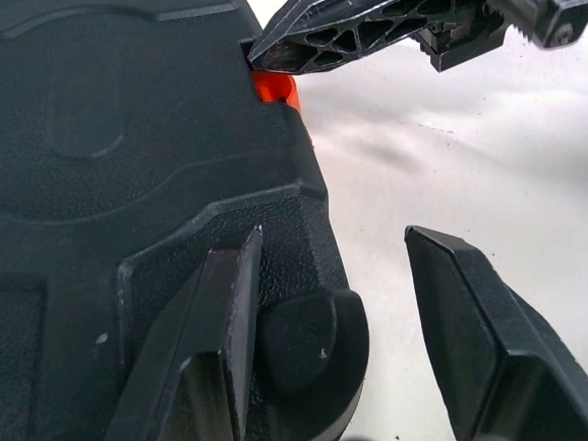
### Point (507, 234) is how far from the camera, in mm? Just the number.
174

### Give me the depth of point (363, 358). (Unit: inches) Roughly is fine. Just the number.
3

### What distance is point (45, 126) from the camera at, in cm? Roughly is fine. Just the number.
13

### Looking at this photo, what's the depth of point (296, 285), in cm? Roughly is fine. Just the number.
10

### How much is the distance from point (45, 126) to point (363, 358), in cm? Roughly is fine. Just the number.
12

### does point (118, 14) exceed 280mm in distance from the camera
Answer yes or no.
no

